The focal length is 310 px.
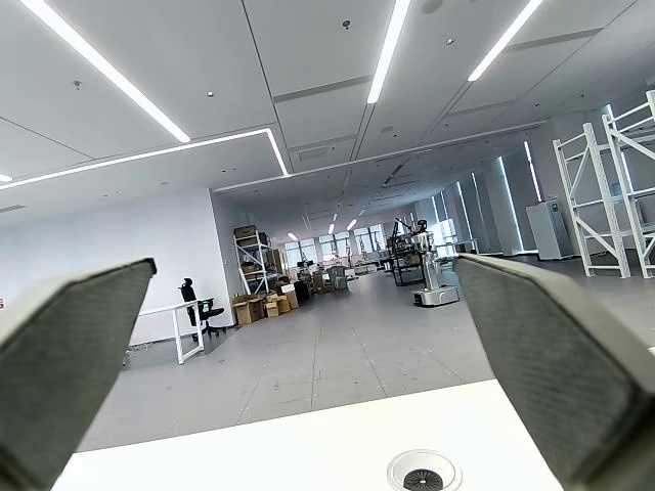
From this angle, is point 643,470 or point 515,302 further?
point 515,302

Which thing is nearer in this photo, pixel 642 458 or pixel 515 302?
pixel 642 458

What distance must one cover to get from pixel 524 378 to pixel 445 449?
12.58 inches

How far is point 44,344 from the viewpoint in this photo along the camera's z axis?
53 mm

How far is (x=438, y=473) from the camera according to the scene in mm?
287

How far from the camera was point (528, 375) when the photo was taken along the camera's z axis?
6.3 cm

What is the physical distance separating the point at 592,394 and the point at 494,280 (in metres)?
0.03

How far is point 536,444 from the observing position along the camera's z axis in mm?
62

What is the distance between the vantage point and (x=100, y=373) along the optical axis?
0.07 metres

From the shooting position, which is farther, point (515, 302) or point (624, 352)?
point (515, 302)

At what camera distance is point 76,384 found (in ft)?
0.20

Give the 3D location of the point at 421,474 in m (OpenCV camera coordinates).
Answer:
(0.090, 0.202, 0.291)

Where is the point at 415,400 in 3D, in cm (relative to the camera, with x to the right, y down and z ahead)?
(12.6, 19.9, 43.5)

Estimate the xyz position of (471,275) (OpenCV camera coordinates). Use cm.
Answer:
(3.9, 0.5, 8.3)

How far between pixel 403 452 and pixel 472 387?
17.2cm

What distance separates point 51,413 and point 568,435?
90mm

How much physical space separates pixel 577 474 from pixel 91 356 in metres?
0.09

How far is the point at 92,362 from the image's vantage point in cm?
6.5

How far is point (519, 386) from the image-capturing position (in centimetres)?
6.6

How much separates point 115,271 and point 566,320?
3.67 inches

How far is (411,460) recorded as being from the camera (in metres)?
0.31
